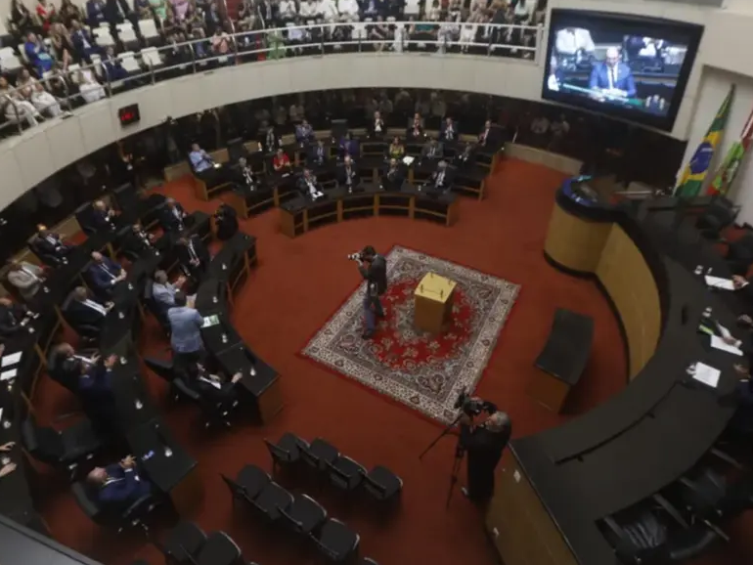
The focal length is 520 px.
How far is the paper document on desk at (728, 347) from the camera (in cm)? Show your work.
Edges: (709, 342), (743, 353)
Real size ≈ 39.0 cm
Size in the image = √((743 - 709)² + (353 - 342)²) = 36 px
Depth = focal length × real size / size in the image = 520 × 39.0 / 36 = 563.3 cm
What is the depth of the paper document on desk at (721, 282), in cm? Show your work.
Edges: (704, 279), (735, 285)
Real size ≈ 39.0 cm
Size in the image = √((735 - 704)² + (285 - 279)²) = 32 px
Depth = focal length × real size / size in the image = 520 × 39.0 / 32 = 633.8 cm
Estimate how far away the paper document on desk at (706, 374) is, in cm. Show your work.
Edges: (690, 367), (718, 380)
Real size ≈ 33.1 cm
Size in the image = √((718 - 690)² + (380 - 367)²) = 31 px
Depth = focal length × real size / size in the image = 520 × 33.1 / 31 = 555.2 cm
